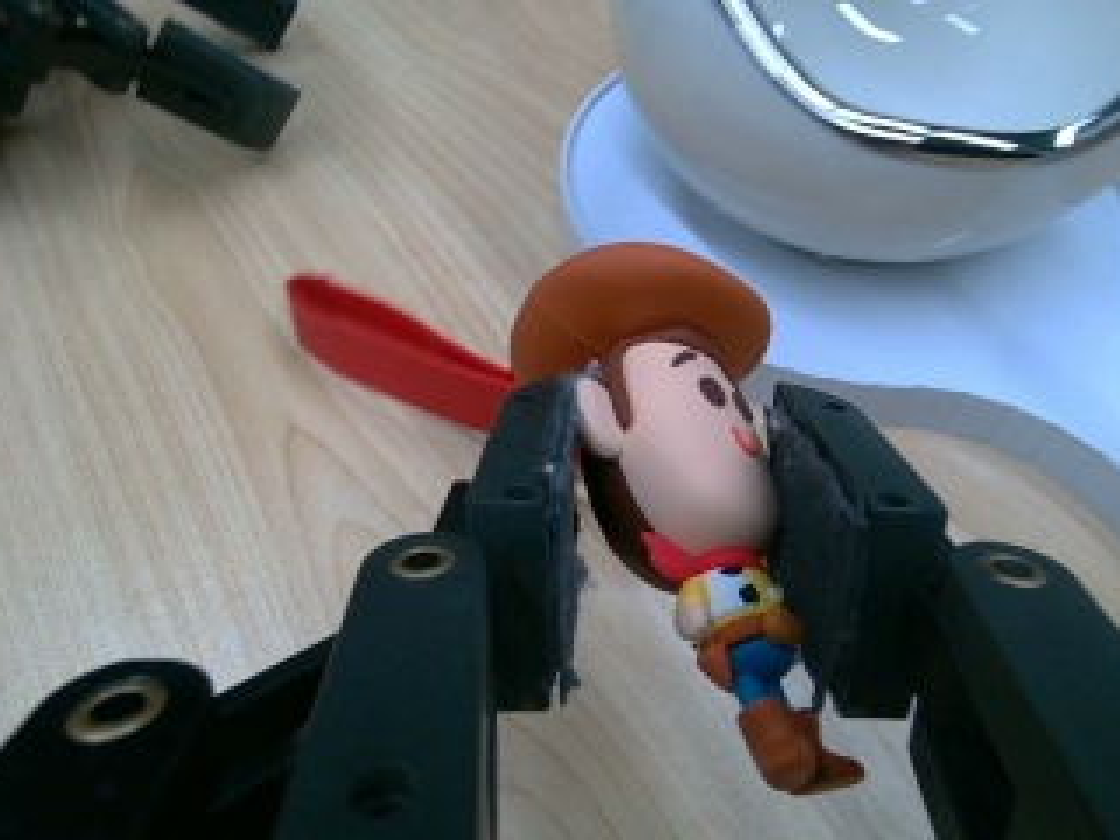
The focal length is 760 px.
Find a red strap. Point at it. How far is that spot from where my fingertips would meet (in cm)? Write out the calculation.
Where the fingertips would meet: pixel (671, 464), depth ≈ 11.2 cm
Red strap: pixel (383, 351), depth ≈ 18.2 cm
Forward = object depth - fingertip depth = 18.2 - 11.2 = 7.0 cm
Right of the fingertips ≈ -6.3 cm
Down from the fingertips ≈ -2.3 cm
Total distance = √(forward² + right² + down²) = √(7.0² + (-6.3)² + (-2.3)²) = 9.7 cm
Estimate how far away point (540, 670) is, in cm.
7.9
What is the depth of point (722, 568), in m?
0.087
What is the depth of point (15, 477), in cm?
17.4
